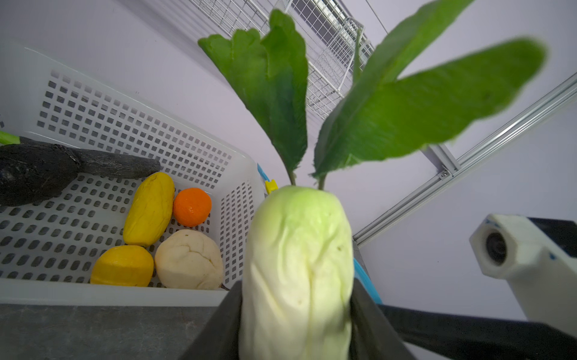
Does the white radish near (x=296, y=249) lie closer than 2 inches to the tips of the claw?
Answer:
Yes
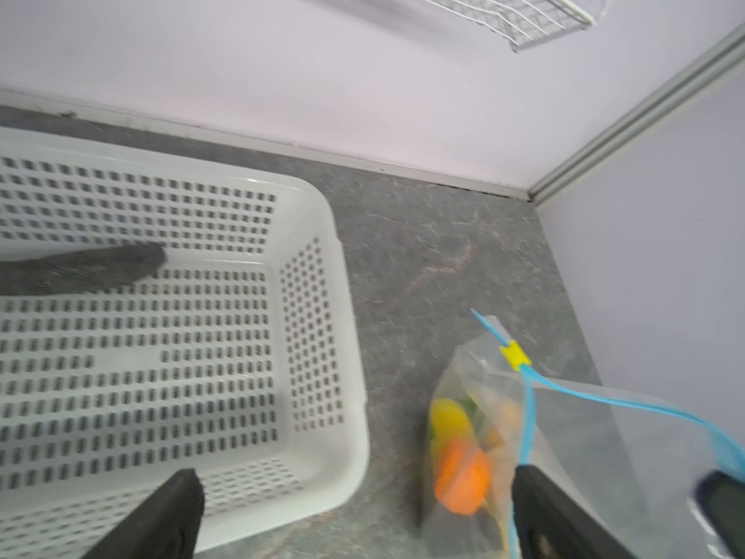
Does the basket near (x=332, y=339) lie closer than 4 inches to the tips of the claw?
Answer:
No
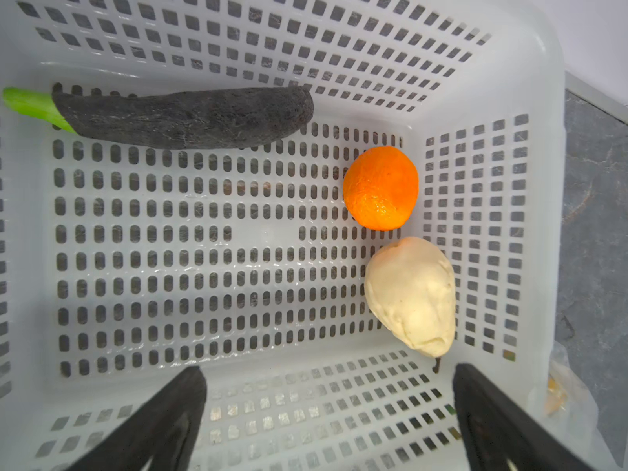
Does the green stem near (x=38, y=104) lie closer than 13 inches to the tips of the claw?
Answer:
Yes
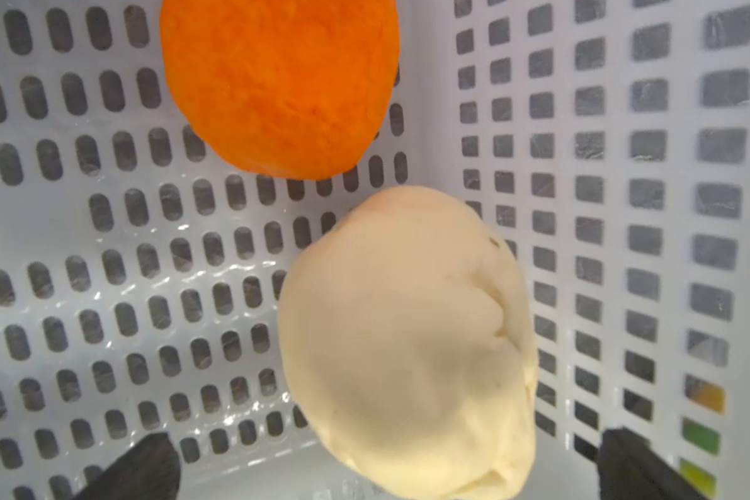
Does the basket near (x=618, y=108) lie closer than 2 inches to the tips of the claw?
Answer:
No
